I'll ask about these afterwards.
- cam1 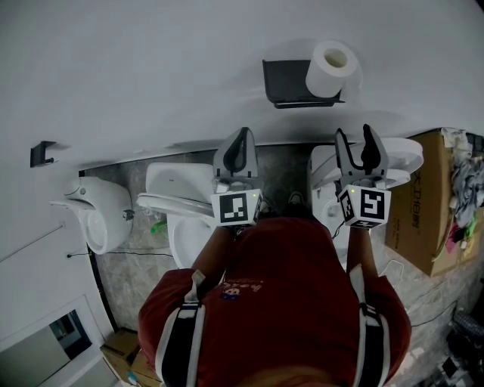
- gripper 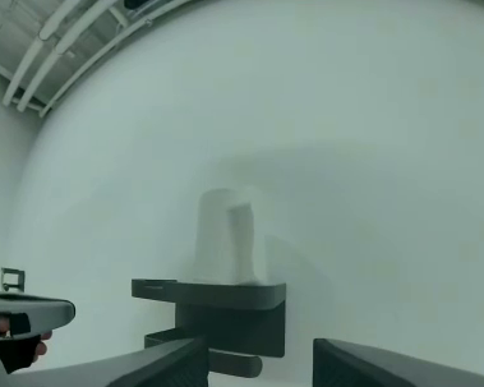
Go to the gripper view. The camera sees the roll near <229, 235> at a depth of 26.6 centimetres.
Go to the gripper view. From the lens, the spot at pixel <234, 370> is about 12.6 centimetres away.
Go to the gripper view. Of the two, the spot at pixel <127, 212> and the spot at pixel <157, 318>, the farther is the spot at pixel <127, 212>.
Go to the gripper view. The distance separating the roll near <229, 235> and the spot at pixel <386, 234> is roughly 20.6 centimetres.
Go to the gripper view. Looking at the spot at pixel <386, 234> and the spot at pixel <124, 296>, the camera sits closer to the spot at pixel <386, 234>.
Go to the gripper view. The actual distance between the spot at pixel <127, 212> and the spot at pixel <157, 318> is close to 22.0 centimetres.
